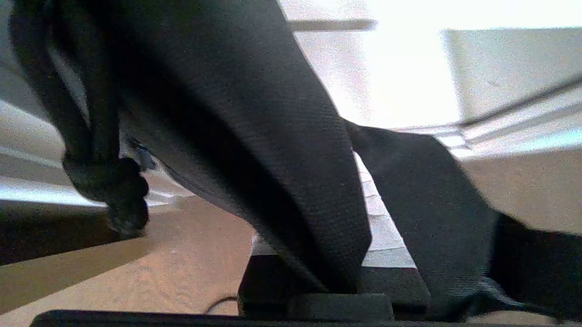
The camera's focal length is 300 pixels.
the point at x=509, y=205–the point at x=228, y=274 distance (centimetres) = 85.7
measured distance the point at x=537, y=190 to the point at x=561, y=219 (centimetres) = 11.1
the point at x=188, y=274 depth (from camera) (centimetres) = 69.7
